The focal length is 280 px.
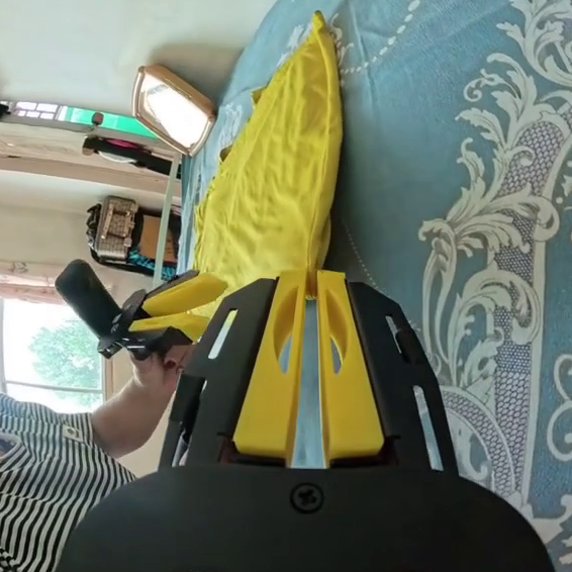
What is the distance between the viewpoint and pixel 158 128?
1.223m

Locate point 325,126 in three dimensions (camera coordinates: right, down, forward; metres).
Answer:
(0.045, -0.187, 0.300)

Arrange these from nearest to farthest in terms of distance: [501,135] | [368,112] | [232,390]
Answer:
1. [232,390]
2. [501,135]
3. [368,112]

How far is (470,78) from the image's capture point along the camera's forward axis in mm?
151

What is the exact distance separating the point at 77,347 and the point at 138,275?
1287 mm

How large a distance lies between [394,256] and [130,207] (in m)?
2.907

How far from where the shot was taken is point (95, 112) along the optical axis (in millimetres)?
1191

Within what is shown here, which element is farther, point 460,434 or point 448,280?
point 448,280

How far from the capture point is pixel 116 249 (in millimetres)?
2454

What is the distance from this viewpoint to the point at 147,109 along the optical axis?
111.9cm

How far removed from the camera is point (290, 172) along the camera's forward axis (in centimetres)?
37.7

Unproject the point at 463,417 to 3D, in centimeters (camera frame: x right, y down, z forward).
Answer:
(11.0, 8.5, 14.6)

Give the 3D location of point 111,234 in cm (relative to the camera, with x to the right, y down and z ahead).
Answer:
(-167.3, -47.1, 240.7)

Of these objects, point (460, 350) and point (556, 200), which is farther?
point (460, 350)

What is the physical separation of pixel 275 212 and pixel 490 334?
1.111ft

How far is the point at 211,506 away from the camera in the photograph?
0.044 m

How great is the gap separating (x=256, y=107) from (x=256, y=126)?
0.179 feet

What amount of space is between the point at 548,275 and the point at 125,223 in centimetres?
297.6

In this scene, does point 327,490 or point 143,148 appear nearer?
point 327,490

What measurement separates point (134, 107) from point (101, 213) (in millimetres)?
1691

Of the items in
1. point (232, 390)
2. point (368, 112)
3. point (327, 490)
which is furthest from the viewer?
point (368, 112)

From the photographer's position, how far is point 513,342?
0.415 feet

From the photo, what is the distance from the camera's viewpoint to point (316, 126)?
32.6 cm
